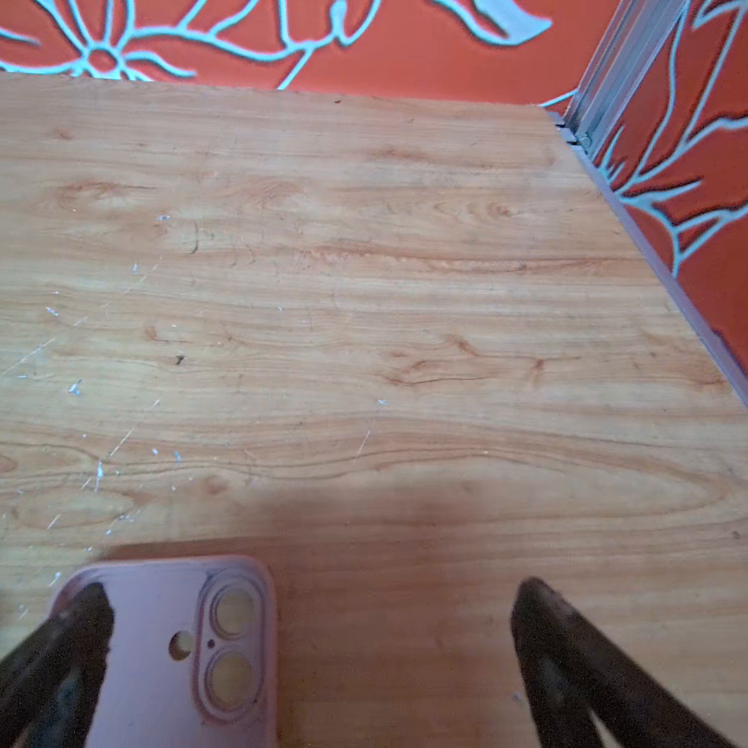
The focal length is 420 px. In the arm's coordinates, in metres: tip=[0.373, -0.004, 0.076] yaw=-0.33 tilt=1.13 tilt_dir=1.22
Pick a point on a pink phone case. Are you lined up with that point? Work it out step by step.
Pink phone case: pixel (163, 705)
Where the gripper would land if lowered vertically: (301, 639)
Error right in the image ~ -0.042 m
Error up in the image ~ -0.016 m
Image right, in the arm's axes = (cos(yaw), sin(yaw)) = (cos(-0.33), sin(-0.33)) = (0.946, -0.324)
Image up, in the arm's axes = (-sin(yaw), cos(yaw)) = (0.324, 0.946)
Move = error right * image right + error up * image up = -0.042 * (0.946, -0.324) + (-0.016) * (0.324, 0.946) = (-0.045, -0.002) m
Goal = tip + move = (0.373, -0.004) + (-0.045, -0.002) = (0.328, -0.006) m
Length of the move = sqrt((-0.045)**2 + (-0.002)**2) = 0.045 m
Lined up (within 0.02 m)? 0.045 >= 0.02, so no
